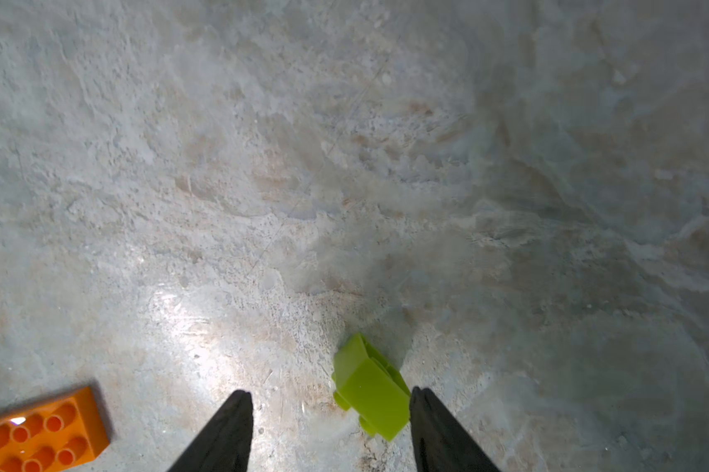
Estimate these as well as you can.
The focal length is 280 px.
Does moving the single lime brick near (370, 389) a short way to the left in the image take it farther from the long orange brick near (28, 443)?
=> no
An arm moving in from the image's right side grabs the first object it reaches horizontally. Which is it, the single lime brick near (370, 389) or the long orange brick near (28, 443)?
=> the single lime brick
